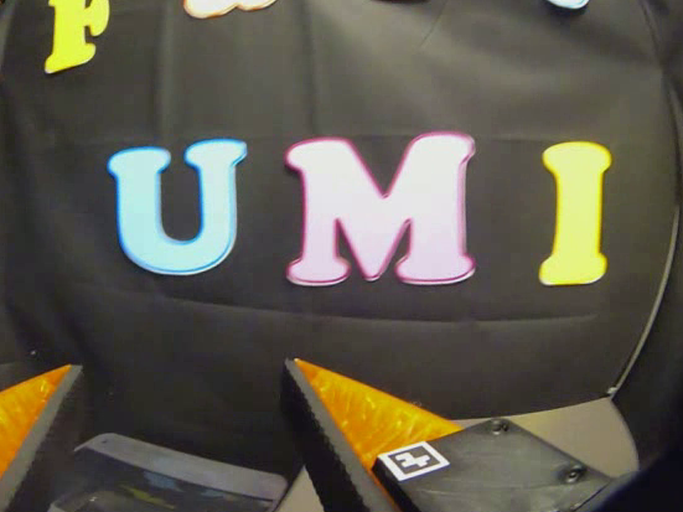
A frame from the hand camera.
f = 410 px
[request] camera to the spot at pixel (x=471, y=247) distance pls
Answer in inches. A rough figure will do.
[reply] Close to 29 in.
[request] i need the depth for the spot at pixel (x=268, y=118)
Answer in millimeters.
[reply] Estimated at 755 mm.
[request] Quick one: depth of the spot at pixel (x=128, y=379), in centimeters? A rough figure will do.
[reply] It's roughly 84 cm from the lens.
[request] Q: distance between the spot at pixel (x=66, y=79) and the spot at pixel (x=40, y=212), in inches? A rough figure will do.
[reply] 17 in or so.
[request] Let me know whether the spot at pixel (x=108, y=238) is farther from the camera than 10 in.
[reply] Yes.
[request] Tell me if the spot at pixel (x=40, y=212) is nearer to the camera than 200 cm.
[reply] Yes.
